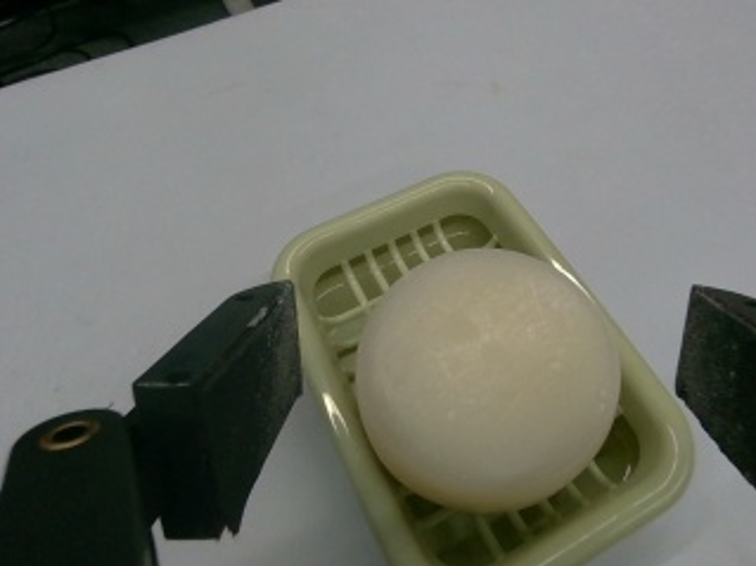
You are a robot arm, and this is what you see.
- If the pale green soap dish located at x=453, y=214 were slid to the round cream soap bar located at x=489, y=370, which way would it move in the image, down or up?
[A] up
[B] down
- [B]
- With the gripper camera view in mind, would the round cream soap bar located at x=489, y=370 be narrower than 9.8 centimetres?
[A] No
[B] Yes
- [B]
- Is the round cream soap bar located at x=489, y=370 a place that the pale green soap dish located at x=453, y=214 reaches by moving closer to the camera or farther from the camera?
[A] closer
[B] farther
- [A]
